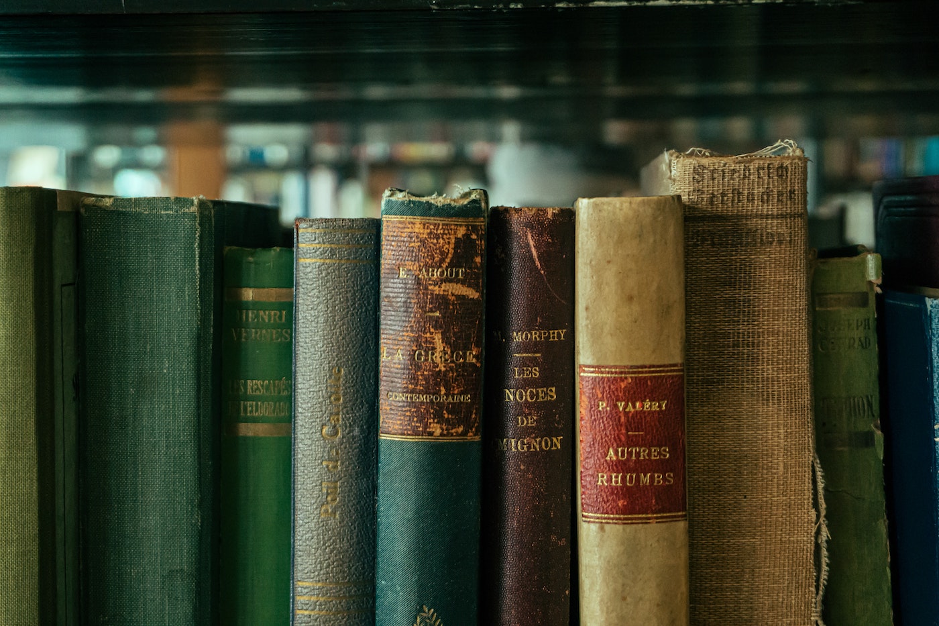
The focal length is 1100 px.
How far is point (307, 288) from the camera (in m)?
0.303
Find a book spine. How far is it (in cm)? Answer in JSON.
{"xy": [336, 421], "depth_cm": 30.2}
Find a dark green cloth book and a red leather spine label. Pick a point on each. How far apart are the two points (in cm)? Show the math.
Dark green cloth book: pixel (153, 404), depth ≈ 31.0 cm
Red leather spine label: pixel (431, 328), depth ≈ 29.2 cm
Difference across the image ≈ 8.2 cm
Depth difference = 31.0 - 29.2 = 1.8 cm
Total distance = sqrt(difference across the image^2 + depth difference^2) = sqrt(8.2^2 + 1.8^2) = 8.4 cm
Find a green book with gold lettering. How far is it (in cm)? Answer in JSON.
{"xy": [255, 436], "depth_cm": 31.9}
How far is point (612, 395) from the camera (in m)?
0.293
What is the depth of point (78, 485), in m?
0.314
